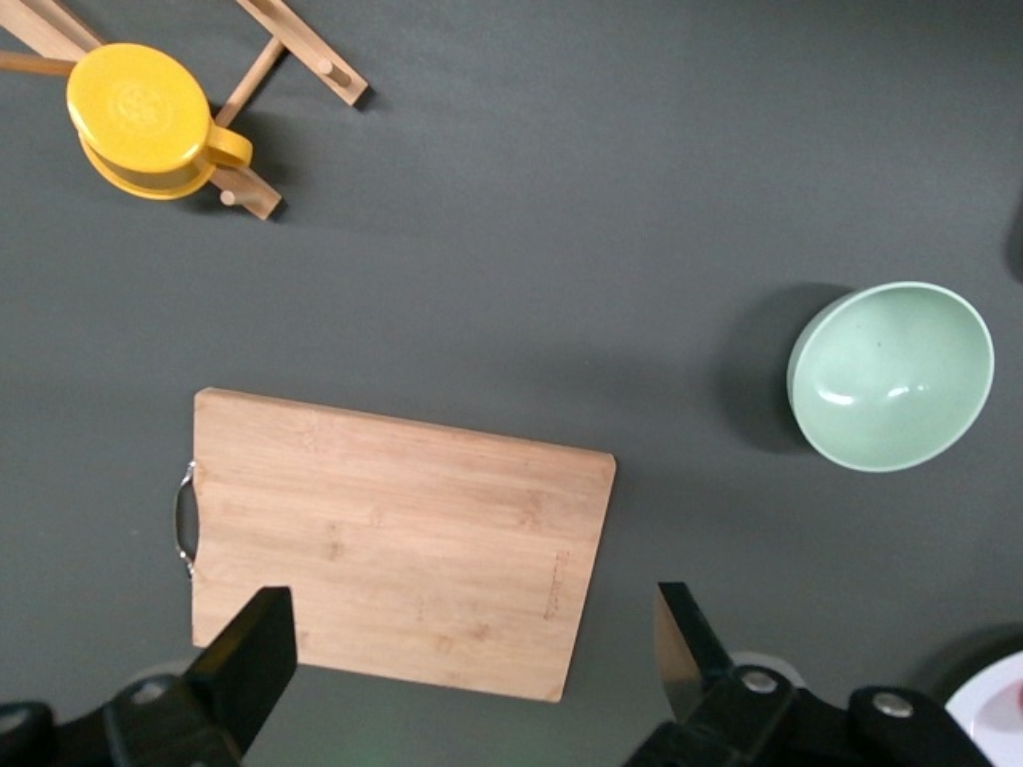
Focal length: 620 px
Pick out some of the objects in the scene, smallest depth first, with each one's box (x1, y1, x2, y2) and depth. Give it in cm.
- yellow mug: [67, 43, 253, 200]; 33.5 cm
- wooden rack: [0, 0, 368, 221]; 37.0 cm
- light green bowl: [788, 281, 994, 471]; 46.2 cm
- wooden cutting board: [193, 390, 615, 701]; 50.8 cm

